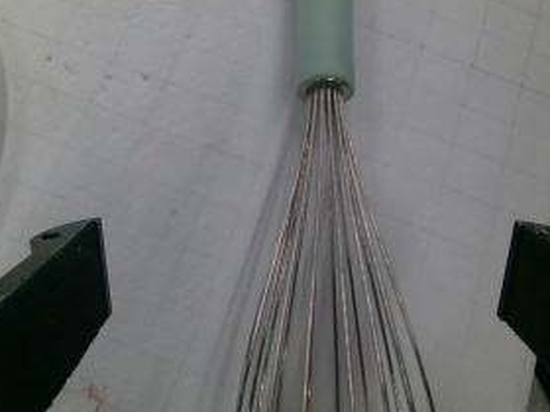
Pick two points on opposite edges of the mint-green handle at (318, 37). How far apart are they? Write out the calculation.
Real size ≈ 1.9 cm
Opposite edges: (297, 38), (350, 37)
Size in the image = √((350 − 297)² + (38 − 37)²) = 53 px
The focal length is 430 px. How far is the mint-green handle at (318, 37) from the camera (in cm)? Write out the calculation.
Depth = focal length × real size / size in the image = 430 × 1.9 / 53 = 15.4 cm
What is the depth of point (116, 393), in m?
0.143
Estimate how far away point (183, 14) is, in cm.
18.0
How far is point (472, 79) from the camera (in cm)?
18.5
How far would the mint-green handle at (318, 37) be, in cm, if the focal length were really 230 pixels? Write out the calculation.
Depth = focal length × real size / size in the image = 230 × 1.9 / 53 = 8.2 cm
